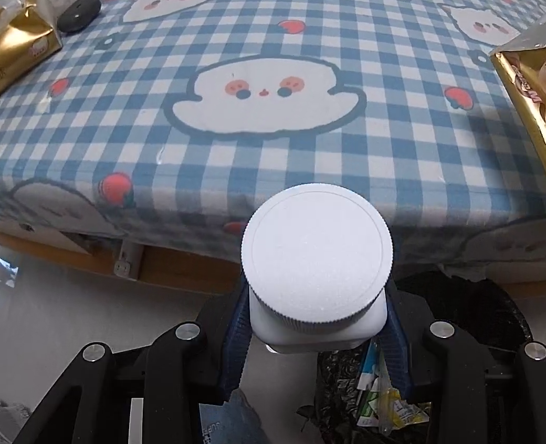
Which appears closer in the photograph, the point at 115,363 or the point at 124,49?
the point at 115,363

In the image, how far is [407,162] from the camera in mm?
170

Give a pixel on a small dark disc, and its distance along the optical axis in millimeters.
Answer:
(79, 14), 250 millimeters

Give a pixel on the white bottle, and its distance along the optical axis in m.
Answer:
(316, 259), 0.075 m

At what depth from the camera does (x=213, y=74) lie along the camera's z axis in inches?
8.22

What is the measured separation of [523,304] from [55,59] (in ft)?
2.981

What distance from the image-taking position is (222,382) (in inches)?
2.71

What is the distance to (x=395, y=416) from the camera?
440mm

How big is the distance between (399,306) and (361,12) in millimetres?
266

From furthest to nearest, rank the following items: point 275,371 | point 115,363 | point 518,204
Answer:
point 275,371
point 518,204
point 115,363

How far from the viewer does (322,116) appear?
0.614ft

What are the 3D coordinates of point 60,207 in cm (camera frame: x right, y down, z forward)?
(-15.9, -0.7, 20.3)

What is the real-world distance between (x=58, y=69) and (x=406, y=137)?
31.1cm

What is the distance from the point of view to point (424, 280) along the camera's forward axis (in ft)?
1.110

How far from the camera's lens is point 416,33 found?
226 millimetres

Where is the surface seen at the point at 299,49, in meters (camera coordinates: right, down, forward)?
(0.017, -0.128, 0.217)

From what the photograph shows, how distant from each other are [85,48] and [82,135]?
0.128m

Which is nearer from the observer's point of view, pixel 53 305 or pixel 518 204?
pixel 518 204

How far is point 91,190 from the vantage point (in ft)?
0.590
